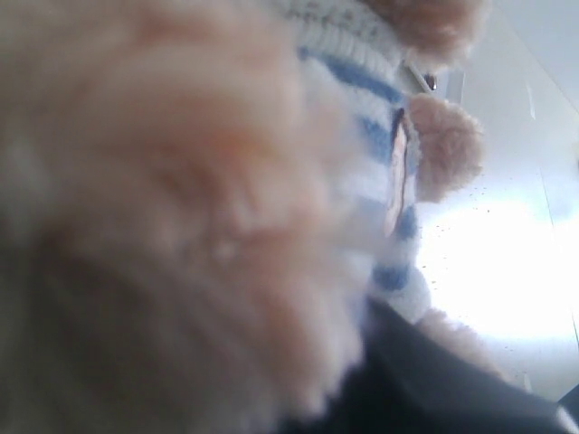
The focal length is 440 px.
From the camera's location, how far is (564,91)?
1.35m

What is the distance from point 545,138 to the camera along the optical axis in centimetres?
99.5

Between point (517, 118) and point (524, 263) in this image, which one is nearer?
point (524, 263)

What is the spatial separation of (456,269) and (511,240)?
0.21m

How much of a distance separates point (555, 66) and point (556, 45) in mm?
111

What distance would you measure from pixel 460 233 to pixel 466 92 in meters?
0.25

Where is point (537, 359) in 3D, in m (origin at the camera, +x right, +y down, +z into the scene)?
(0.340, 0.221, 0.611)

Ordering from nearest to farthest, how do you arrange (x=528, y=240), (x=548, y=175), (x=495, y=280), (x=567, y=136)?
(x=495, y=280)
(x=528, y=240)
(x=548, y=175)
(x=567, y=136)

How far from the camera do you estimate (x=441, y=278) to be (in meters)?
0.46

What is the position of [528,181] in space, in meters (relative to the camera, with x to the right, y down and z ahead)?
(0.431, -0.028, 0.803)

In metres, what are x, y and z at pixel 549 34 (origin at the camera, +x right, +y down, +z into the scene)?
(0.624, -0.387, 1.072)

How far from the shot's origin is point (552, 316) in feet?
2.32

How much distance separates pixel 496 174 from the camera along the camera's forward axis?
67.3 centimetres

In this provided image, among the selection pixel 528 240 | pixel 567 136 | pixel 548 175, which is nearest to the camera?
pixel 528 240

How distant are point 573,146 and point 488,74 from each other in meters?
0.63

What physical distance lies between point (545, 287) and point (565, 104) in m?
0.82

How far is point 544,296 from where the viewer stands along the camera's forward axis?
2.308ft

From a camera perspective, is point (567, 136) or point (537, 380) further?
point (567, 136)

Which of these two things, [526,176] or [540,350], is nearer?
[540,350]

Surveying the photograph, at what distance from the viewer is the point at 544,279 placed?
2.380ft

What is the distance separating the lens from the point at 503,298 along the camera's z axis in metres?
0.57

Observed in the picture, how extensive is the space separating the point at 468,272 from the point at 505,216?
193mm

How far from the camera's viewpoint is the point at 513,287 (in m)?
0.61
